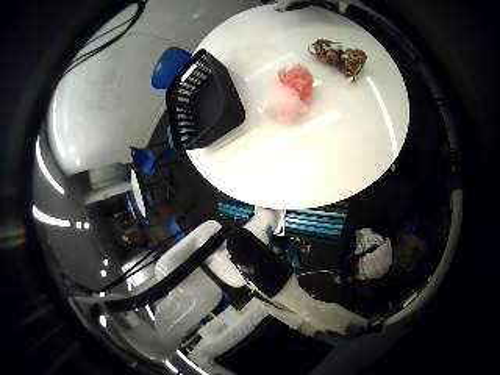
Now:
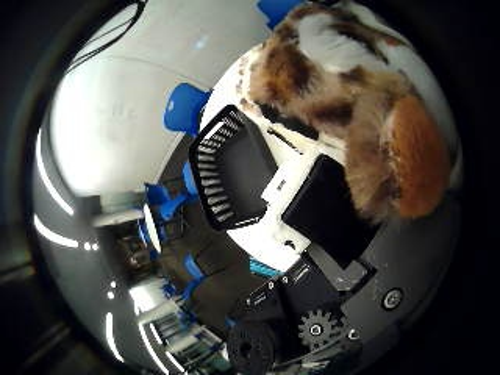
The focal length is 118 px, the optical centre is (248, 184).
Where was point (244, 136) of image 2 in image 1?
[213, 77]
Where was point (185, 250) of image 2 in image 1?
[169, 214]
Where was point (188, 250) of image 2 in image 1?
[172, 214]
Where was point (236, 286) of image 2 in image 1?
hidden
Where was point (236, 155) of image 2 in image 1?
[207, 93]
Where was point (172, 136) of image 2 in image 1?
[159, 101]
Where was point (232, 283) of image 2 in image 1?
hidden
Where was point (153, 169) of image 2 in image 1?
[140, 136]
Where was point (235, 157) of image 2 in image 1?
[205, 94]
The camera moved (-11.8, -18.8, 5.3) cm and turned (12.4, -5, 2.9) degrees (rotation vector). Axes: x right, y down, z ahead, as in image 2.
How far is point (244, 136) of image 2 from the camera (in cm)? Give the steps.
In image 1: (213, 77)
Lens distortion: too large to triangulate
Depth by eye ≈ 45.5 cm
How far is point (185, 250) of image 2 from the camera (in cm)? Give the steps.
In image 1: (169, 214)
Lens distortion: too large to triangulate
Depth by eye ≈ 269.8 cm
